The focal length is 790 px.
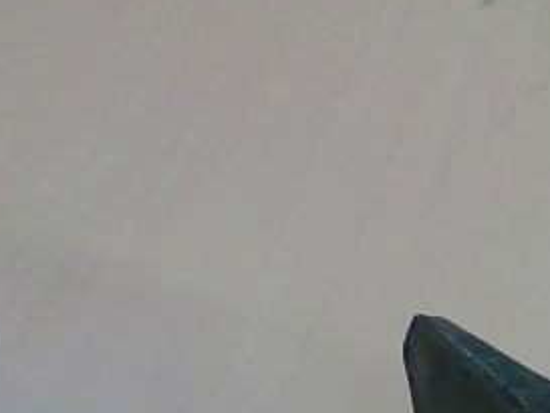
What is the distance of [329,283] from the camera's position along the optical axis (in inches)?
11.26

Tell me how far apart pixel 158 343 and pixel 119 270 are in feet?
0.10

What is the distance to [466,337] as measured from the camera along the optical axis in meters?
0.13

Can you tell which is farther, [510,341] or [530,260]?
[530,260]

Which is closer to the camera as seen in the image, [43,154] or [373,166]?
[43,154]

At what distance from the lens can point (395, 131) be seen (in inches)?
12.95

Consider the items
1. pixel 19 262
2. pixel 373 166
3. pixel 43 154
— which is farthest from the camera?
pixel 373 166

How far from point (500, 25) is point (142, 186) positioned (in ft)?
0.61

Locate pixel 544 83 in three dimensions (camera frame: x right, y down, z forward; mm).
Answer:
(119, -54, 357)

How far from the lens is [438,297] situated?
0.29 m

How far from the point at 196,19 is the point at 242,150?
0.07 meters

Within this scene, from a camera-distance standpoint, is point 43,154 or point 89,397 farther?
point 43,154

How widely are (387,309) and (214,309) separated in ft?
0.20

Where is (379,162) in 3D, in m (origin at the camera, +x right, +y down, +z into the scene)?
(0.041, -0.017, 0.319)

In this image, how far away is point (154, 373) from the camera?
0.26 m

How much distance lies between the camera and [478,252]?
0.995 feet

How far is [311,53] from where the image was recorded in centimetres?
34.5

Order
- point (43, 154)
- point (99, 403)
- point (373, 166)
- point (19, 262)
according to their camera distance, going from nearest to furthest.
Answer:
1. point (99, 403)
2. point (19, 262)
3. point (43, 154)
4. point (373, 166)

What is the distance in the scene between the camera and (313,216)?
300 millimetres

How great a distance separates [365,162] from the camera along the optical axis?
0.32 metres

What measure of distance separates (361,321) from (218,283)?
0.05 meters

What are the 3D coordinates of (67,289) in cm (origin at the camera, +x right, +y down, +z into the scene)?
(-7.2, 2.9, 26.9)

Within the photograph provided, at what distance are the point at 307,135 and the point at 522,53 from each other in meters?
0.12
